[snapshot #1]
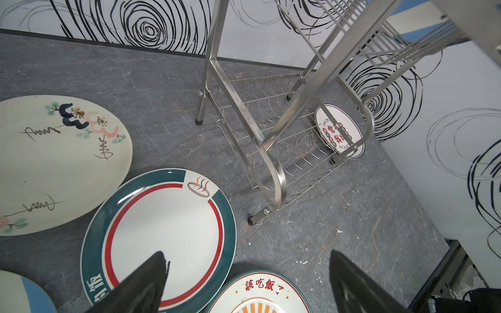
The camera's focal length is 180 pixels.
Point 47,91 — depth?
About 29.9 cm.
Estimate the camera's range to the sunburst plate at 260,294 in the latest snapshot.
About 28.4 cm.
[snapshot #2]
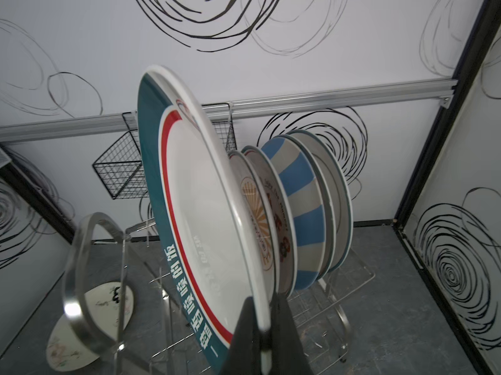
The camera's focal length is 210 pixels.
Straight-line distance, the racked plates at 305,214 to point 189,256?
About 12.6 cm.
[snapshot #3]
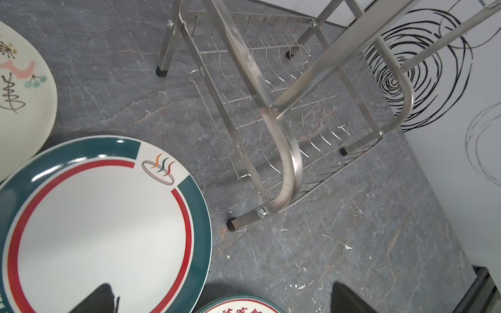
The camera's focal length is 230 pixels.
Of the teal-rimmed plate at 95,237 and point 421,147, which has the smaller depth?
The teal-rimmed plate at 95,237.
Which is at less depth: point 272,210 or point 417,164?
Point 272,210.
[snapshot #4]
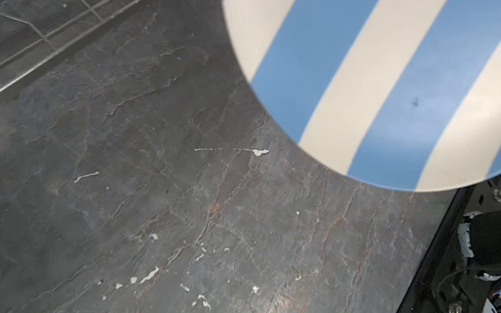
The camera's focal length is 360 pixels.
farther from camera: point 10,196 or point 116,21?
Point 116,21.
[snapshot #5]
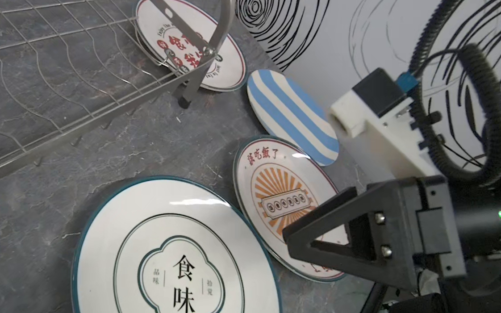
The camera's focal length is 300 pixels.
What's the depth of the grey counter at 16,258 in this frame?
About 18.7 cm.
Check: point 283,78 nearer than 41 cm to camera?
No.
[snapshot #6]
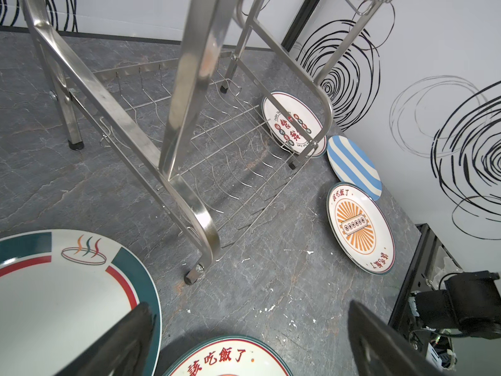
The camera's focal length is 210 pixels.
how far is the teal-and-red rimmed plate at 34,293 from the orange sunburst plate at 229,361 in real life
About 21.0 cm.
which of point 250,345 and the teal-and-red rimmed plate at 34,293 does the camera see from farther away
Point 250,345.
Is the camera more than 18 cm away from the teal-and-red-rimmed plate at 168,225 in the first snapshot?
Yes.
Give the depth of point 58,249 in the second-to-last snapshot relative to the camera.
About 21.0 cm.
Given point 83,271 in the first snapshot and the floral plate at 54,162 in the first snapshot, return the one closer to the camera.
Point 83,271 in the first snapshot.
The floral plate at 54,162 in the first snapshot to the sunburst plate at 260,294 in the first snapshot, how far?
About 36.4 cm.
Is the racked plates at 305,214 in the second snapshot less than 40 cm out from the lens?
Yes.
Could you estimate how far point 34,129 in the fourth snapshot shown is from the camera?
About 24.0 cm.
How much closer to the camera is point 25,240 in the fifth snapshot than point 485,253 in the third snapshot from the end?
16.7 cm.
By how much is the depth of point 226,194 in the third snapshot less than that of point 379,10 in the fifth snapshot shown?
30.8 cm.
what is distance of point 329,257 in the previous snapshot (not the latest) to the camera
About 23.5 cm.
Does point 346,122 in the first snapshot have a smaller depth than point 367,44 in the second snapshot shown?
No.
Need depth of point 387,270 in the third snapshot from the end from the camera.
About 34.1 cm.
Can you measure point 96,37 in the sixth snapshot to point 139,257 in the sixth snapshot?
About 40.0 cm.
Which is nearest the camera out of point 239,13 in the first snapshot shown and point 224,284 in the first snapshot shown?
Point 224,284 in the first snapshot shown.
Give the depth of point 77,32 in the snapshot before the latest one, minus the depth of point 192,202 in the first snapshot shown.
5.8 cm.
